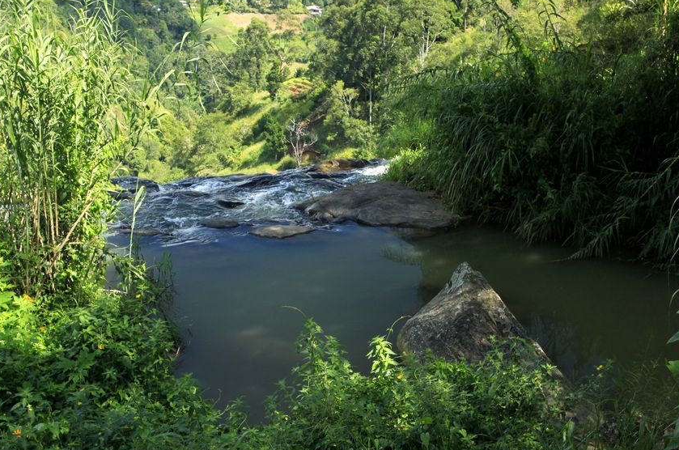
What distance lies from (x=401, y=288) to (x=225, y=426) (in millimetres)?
2983

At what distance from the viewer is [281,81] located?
46.6m

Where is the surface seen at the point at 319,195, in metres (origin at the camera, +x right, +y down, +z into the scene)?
(-0.32, -0.47, 9.81)

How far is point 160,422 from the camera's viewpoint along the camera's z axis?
2935mm

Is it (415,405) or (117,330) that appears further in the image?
(117,330)

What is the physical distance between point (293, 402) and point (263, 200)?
693 cm

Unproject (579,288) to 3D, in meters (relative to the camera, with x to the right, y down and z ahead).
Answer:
(2.08, 0.55, 5.21)

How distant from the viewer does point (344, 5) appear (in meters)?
36.1

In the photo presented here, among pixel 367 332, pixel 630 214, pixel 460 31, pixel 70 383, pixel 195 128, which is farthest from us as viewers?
pixel 195 128

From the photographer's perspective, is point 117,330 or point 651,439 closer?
point 651,439

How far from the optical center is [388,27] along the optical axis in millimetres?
32936

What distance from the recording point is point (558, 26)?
18498mm

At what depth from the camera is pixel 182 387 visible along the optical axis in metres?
3.13

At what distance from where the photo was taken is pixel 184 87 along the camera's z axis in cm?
421

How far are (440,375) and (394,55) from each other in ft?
100

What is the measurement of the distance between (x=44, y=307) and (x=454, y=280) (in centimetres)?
293

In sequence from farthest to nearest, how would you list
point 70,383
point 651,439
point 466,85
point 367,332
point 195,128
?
point 195,128
point 466,85
point 367,332
point 70,383
point 651,439

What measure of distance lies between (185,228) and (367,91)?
27853 millimetres

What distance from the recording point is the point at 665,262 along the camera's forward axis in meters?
5.51

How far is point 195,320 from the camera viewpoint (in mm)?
4979

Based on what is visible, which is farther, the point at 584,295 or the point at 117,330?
the point at 584,295

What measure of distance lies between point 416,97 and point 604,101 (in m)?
2.34

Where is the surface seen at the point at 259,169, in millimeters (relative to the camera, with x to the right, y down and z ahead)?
(-4881, -3384, 37746)
